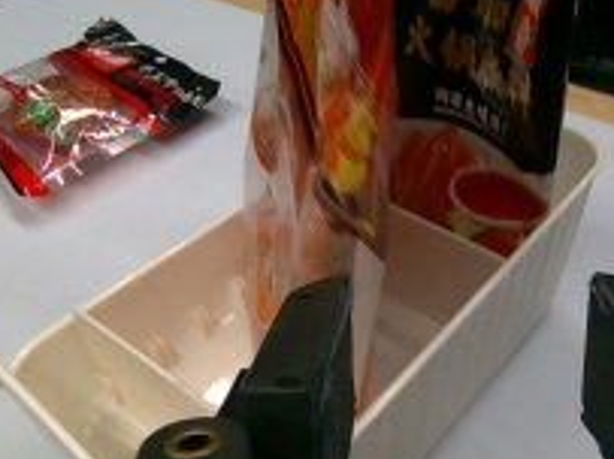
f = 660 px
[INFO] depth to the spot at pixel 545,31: 8 inches
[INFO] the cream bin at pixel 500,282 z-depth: 9 inches
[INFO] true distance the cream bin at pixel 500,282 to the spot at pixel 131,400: 6 inches
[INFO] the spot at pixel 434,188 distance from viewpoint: 11 inches
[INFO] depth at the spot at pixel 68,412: 11 inches
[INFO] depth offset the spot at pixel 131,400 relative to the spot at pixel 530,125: 2 inches
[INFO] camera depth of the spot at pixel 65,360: 11 inches
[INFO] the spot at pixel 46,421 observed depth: 7 inches
